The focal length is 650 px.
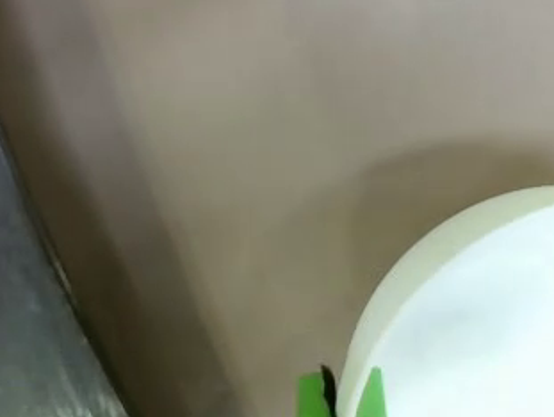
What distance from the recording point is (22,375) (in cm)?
18.5

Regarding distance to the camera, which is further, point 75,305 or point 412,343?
point 75,305

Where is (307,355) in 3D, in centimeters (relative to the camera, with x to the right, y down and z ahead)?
(0.9, 4.3, 18.5)

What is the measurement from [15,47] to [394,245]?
111 millimetres

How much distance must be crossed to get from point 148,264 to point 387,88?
7.8 centimetres

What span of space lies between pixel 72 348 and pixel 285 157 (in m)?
0.085

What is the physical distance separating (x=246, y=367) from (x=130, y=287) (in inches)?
1.62

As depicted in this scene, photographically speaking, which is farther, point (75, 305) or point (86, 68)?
point (75, 305)

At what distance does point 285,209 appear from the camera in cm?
16.7

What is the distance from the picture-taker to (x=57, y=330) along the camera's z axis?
0.179 metres

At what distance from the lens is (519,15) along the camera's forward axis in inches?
5.83

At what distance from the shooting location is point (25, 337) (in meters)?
0.180

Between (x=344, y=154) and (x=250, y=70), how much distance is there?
0.104 feet

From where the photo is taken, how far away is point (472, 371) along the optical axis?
0.522ft

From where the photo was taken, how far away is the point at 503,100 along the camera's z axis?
0.514 ft

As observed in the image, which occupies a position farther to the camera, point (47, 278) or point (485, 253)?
point (47, 278)

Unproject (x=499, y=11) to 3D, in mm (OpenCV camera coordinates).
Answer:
(55, -48, 148)

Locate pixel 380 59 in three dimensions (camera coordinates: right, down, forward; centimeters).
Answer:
(2.5, -3.6, 15.3)

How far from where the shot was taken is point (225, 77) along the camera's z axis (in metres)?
0.154

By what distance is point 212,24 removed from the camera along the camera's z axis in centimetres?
14.9

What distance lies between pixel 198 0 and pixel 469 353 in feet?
0.360
